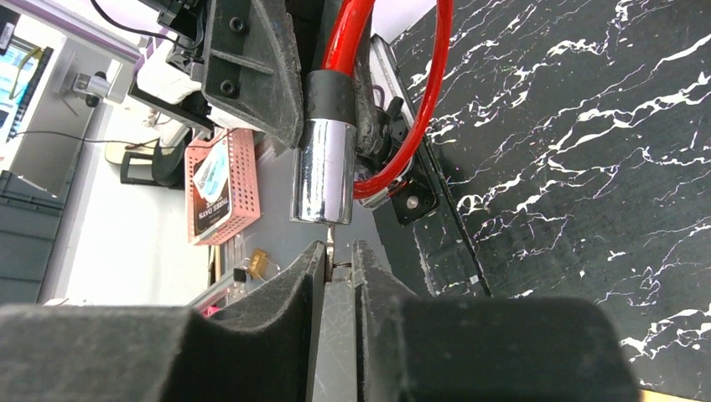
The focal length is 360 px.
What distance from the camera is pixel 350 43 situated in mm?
145

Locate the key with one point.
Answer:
[331, 244]

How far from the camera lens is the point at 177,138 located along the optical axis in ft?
4.314

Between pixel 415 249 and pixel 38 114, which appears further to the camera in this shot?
pixel 38 114

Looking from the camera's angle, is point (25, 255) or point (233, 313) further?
point (25, 255)

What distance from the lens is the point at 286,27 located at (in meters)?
0.147

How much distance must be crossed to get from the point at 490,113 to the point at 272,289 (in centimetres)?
47.7

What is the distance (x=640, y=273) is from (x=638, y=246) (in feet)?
0.083

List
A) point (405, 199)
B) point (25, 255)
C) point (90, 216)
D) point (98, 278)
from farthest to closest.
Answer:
point (90, 216)
point (98, 278)
point (25, 255)
point (405, 199)

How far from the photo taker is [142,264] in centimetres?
214.6

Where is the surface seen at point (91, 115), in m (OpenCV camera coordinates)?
(-0.597, -0.203, 0.812)

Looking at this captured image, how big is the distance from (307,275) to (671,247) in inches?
14.73

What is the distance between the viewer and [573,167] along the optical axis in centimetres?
40.2

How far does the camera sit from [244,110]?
173mm

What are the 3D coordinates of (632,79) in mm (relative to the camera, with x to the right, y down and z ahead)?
(297, -134, 387)

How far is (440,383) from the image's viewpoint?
2.9 cm

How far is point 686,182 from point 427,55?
40.9 centimetres

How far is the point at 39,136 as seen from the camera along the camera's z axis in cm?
66.8
